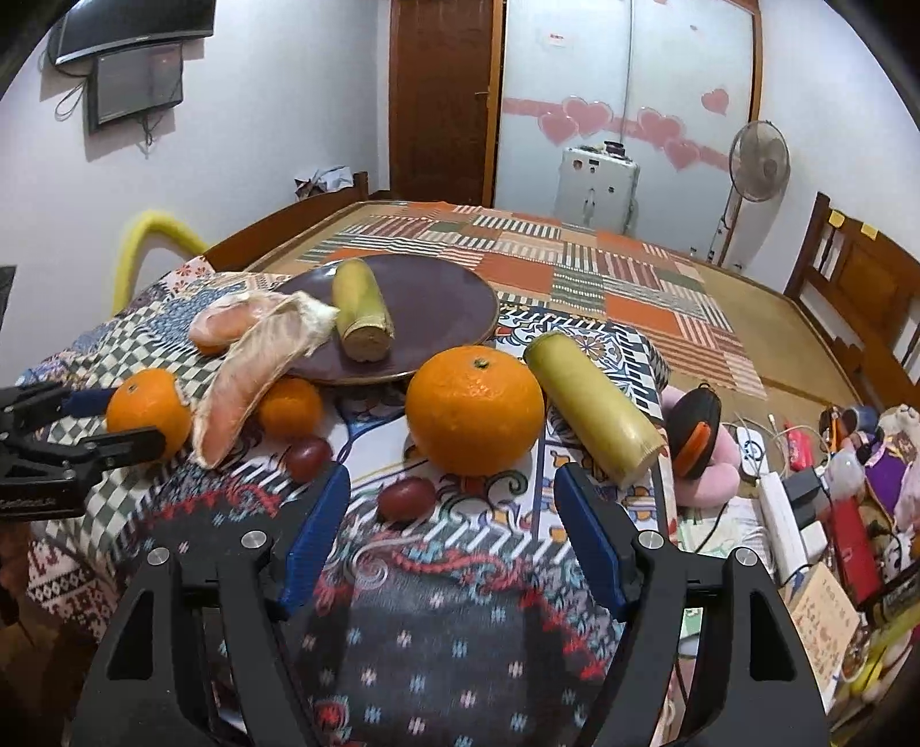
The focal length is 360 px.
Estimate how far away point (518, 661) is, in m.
0.11
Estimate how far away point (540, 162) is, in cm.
168.6
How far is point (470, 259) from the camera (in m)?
0.84
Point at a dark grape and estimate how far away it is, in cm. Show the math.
Position in the image: (405, 499)
Endpoints: (377, 514), (435, 487)
Apparent size = sqrt((435 - 377)^2 + (514 - 487)^2) = 64 px
Real size: about 2.9 cm
Distance from the camera = focal length * real size / apparent size = 360 * 2.9 / 64 = 16.3 cm
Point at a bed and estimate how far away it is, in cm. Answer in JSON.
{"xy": [575, 269], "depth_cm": 83.1}
